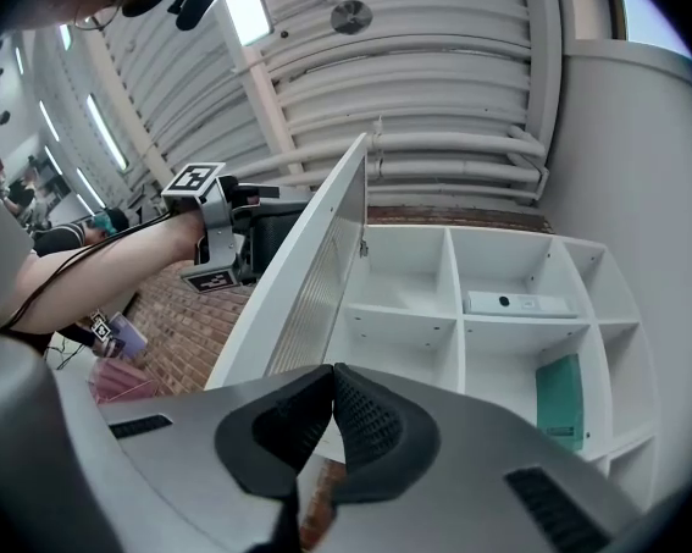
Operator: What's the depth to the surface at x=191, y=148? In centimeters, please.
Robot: 154 centimetres
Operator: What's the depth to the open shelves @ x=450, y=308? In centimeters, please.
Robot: 46 centimetres
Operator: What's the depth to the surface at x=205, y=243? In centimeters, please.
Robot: 18 centimetres
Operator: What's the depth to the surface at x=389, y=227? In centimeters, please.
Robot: 66 centimetres
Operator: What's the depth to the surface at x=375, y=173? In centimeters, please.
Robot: 112 centimetres
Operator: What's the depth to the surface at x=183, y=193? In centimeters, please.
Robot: 15 centimetres
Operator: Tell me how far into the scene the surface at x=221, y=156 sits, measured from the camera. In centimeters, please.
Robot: 163 centimetres
